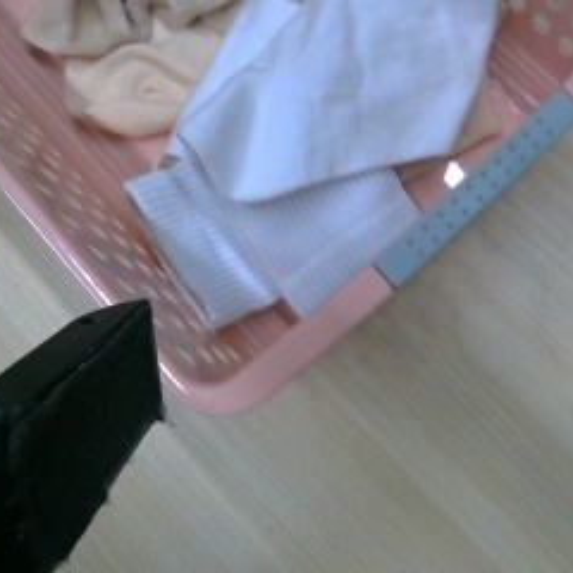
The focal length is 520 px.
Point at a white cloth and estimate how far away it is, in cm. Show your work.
Position in the image: (335, 101)
Edge pixels: (192, 100), (471, 100)
Size in pixels = 471 − 192 = 279 px
Physical size ≈ 12.0 cm
Distance = focal length × physical size / size in pixels = 520 × 12.0 / 279 = 22.4 cm
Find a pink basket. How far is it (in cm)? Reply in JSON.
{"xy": [571, 41], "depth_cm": 21.7}
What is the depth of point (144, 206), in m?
0.200
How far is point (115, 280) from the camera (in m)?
0.161
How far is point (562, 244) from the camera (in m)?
0.231
